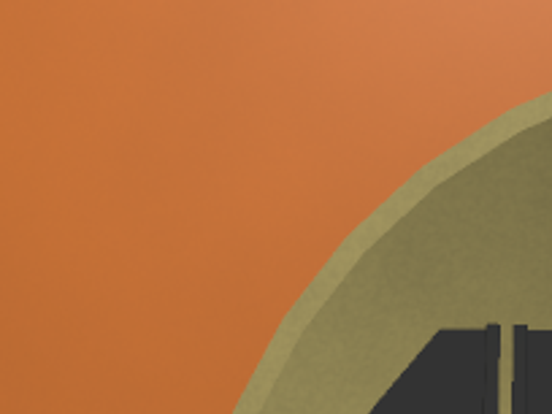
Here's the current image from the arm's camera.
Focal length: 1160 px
**Question:** What is the depth value of the point at (x=355, y=388)?
**Answer:** About 0.143 meters from the camera.

**Question:** I want to know how far the point at (x=201, y=161) is from the point at (x=217, y=266).
**Answer:** Best guess: 0.016 meters.

**Question:** What distance separates the point at (x=198, y=253) from the camera?
**Answer:** Looks like 0.175 meters.

**Question:** Depth estimate for the point at (x=106, y=85), please.
**Answer:** Looks like 0.186 meters.

**Question:** Estimate depth: the point at (x=201, y=161).
**Answer:** Roughly 0.177 meters from the viewpoint.

